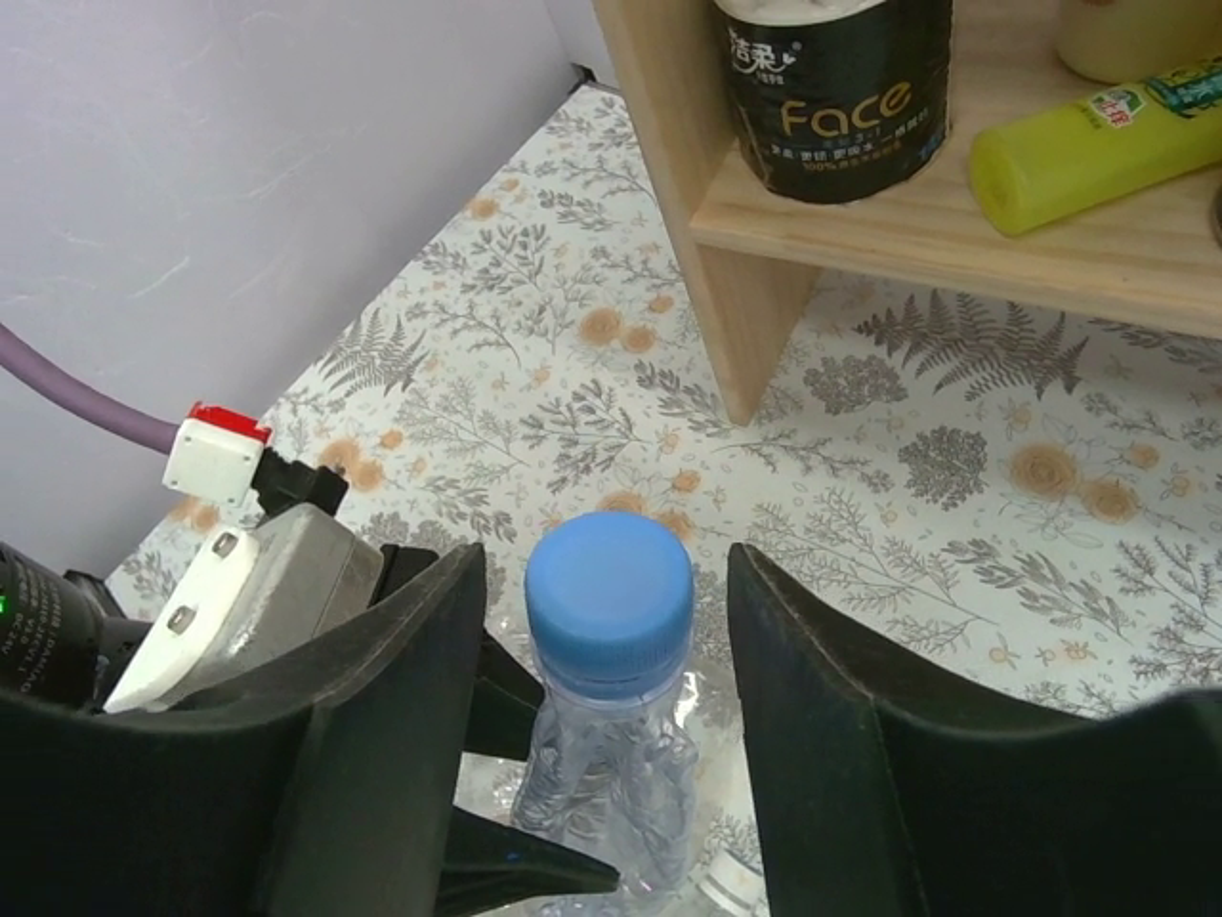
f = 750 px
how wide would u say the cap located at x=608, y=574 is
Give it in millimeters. 30 millimeters
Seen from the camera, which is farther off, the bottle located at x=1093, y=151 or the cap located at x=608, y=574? the bottle
